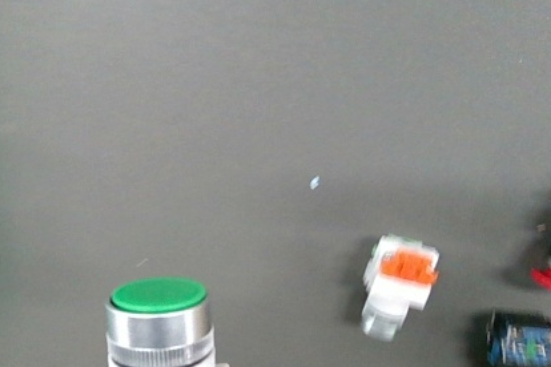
What is the real-world size of the white orange-faced block at pixel (x=399, y=278) at its longest? Roughly is fine.
7 centimeters.
the white orange-faced block at pixel (x=399, y=278) broader than 2 centimeters
Yes.
Estimate the camera's range to the white orange-faced block at pixel (x=399, y=278). Roughly is fine.
32 centimeters.
